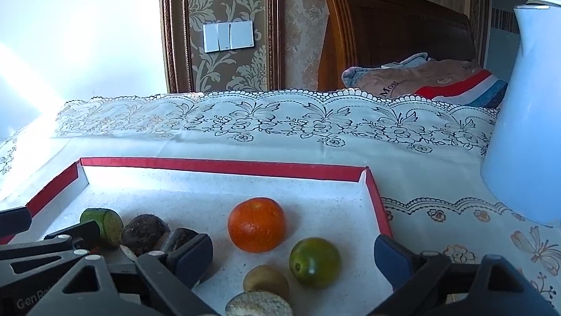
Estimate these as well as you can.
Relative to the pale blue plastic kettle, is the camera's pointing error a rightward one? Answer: No
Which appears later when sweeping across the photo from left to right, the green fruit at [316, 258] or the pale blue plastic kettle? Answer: The pale blue plastic kettle
